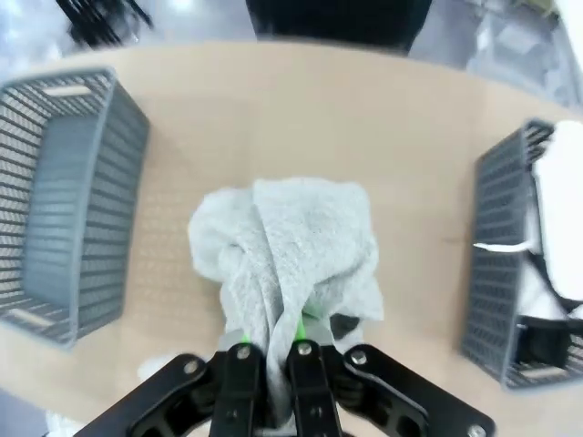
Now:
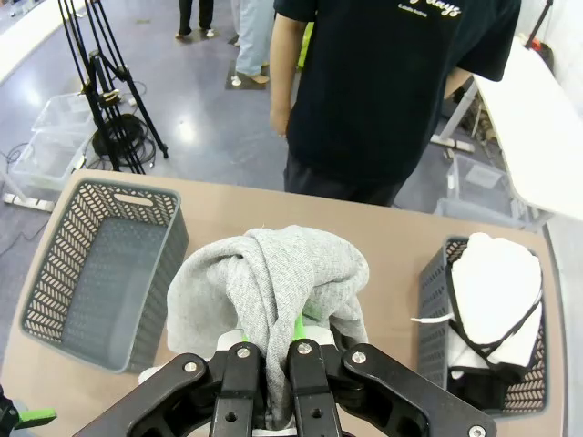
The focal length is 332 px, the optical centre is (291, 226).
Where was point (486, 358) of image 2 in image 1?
[569, 311]
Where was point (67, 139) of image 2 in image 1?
[41, 36]
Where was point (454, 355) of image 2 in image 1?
[525, 298]
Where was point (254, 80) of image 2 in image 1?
out of view
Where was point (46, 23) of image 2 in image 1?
out of view
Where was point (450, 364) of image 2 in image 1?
[519, 312]
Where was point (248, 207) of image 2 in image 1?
[229, 69]
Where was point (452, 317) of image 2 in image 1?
[531, 247]
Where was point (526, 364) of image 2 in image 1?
out of view
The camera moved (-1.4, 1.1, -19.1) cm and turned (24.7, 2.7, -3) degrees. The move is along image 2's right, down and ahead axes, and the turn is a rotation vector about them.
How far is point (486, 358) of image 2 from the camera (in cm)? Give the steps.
Same point in image 1: (569, 311)
Lens distortion: too large to triangulate
Depth by eye ≈ 38.3 cm
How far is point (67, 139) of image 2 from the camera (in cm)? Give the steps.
Same point in image 1: (41, 36)
Lens distortion: too large to triangulate
Depth by eye ≈ 177.0 cm
